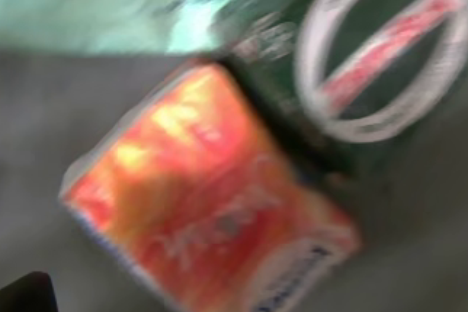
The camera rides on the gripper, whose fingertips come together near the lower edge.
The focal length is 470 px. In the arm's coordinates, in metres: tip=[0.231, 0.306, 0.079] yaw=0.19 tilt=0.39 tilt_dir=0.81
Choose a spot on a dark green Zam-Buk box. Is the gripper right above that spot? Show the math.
Dark green Zam-Buk box: at (349, 29)
Where the gripper would land: (216, 228)
Error right in the picture ≈ 0.033 m
Error up in the picture ≈ 0.054 m
Picture right, in the arm's axes = (cos(yaw), sin(yaw)) = (cos(0.19), sin(0.19)) = (0.982, 0.189)
Picture up, in the arm's axes = (-sin(yaw), cos(yaw)) = (-0.189, 0.982)
Move = error right × picture right + error up × picture up = 0.033 × (0.982, 0.189) + 0.054 × (-0.189, 0.982) = (0.022, 0.059) m
Target = tip + move = (0.231, 0.306) + (0.022, 0.059) = (0.253, 0.365) m
Length of the move = √(0.022² + 0.059²) = 0.063 m
Lined up (within 0.02 m)? 0.063 ≥ 0.02, so no
